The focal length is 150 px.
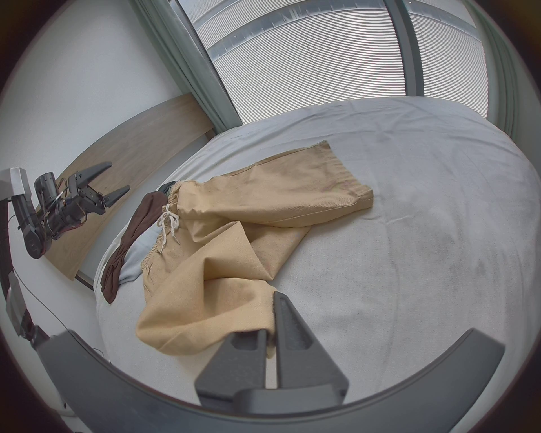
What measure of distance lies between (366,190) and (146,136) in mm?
1169

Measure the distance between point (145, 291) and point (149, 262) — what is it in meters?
0.08

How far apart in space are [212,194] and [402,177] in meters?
0.40

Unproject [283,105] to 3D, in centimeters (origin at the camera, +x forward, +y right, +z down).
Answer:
(90.8, 10.2, -81.3)

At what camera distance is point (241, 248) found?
0.413 feet

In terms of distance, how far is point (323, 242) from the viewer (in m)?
0.17

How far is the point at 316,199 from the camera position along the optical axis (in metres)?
0.20

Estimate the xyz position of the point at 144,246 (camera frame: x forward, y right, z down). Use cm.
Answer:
(31.2, -33.5, 8.0)

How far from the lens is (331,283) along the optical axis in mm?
140

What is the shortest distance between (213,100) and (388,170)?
1277mm

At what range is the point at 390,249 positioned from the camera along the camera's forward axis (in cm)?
13.2

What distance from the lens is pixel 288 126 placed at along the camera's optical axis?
0.55 meters

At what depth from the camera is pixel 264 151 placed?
44.5cm

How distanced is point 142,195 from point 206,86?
36.28 inches

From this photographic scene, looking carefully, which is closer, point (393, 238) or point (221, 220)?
point (393, 238)

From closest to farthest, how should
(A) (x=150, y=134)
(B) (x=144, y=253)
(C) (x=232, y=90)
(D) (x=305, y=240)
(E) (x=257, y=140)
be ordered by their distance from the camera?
(D) (x=305, y=240) → (B) (x=144, y=253) → (E) (x=257, y=140) → (A) (x=150, y=134) → (C) (x=232, y=90)

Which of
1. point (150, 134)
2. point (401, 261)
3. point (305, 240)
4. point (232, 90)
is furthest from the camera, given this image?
point (232, 90)

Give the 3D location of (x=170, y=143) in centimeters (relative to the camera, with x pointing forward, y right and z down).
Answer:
(83.7, -69.6, -51.5)

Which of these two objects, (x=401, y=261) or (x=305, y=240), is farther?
(x=305, y=240)

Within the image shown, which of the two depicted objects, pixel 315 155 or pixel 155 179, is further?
pixel 155 179

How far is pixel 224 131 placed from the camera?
3.728 feet

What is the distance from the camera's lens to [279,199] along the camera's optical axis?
0.21m

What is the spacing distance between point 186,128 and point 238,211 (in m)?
1.16
